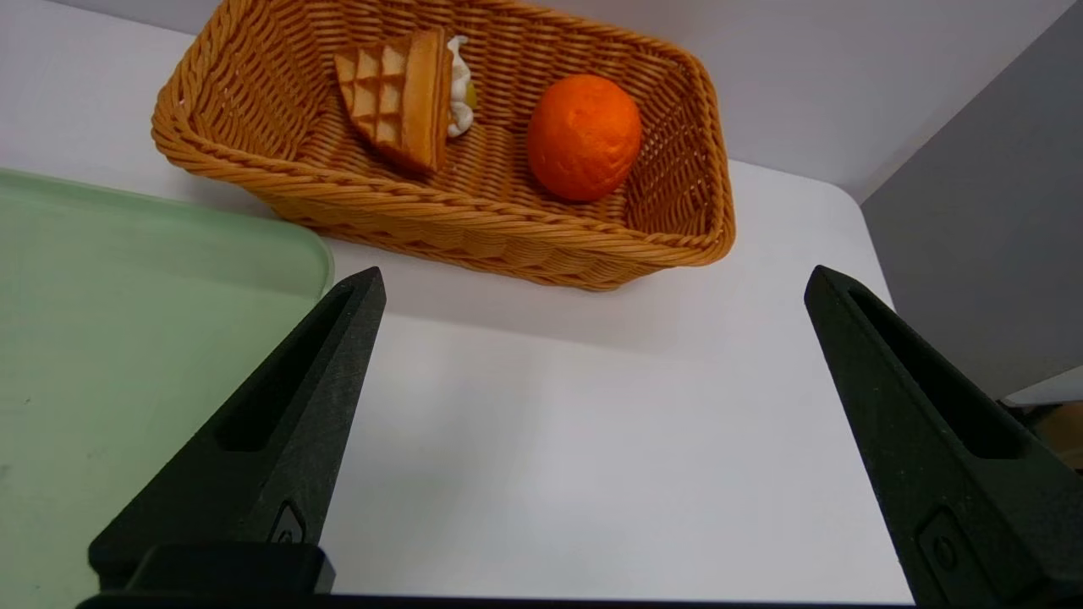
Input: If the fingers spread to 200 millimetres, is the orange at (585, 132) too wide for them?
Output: Nope.
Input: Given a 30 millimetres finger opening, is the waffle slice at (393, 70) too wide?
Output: Yep.
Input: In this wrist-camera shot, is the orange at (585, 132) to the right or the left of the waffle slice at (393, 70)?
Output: Right.
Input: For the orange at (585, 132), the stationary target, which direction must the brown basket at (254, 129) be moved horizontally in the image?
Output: Right.
